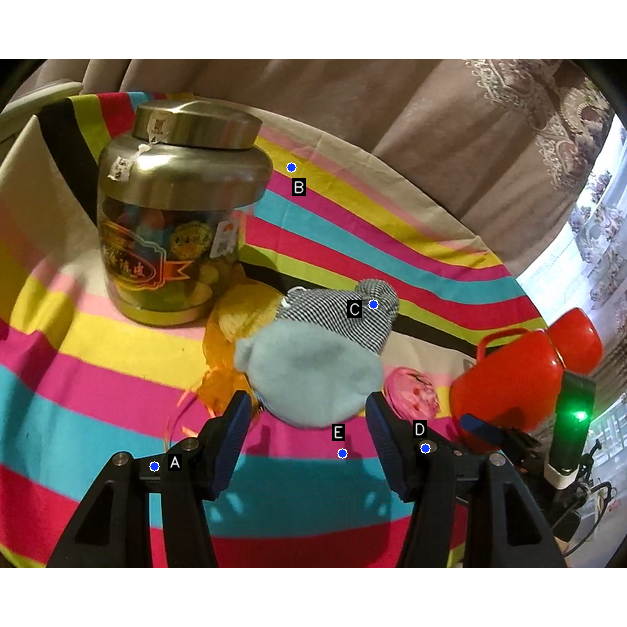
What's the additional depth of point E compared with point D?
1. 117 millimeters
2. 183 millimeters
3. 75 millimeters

1. 117 millimeters

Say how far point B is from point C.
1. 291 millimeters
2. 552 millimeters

1. 291 millimeters

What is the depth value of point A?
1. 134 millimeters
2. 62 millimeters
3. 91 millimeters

2. 62 millimeters

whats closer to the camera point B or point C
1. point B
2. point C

2. point C

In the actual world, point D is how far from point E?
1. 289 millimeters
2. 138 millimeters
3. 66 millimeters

2. 138 millimeters

